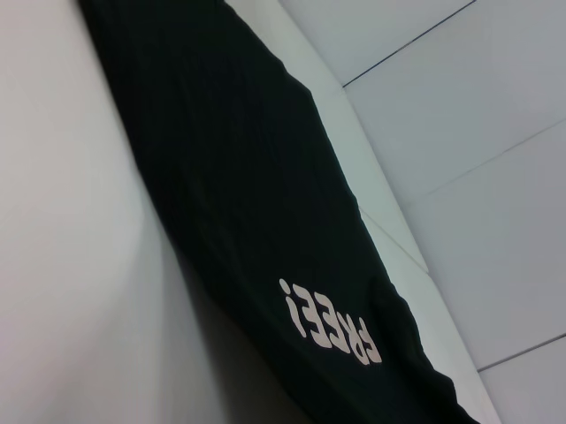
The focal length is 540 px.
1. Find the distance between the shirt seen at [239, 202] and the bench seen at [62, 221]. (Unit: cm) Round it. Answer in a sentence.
My estimate is 18 centimeters.
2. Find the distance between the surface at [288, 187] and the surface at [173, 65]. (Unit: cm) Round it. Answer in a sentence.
My estimate is 16 centimeters.
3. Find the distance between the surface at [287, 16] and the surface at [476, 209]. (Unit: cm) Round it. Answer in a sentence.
My estimate is 57 centimeters.
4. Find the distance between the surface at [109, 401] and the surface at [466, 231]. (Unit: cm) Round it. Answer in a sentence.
My estimate is 99 centimeters.
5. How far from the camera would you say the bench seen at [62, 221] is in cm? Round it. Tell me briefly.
Depth: 24 centimeters.
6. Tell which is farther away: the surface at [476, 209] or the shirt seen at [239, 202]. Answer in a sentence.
The farther one is the surface at [476, 209].
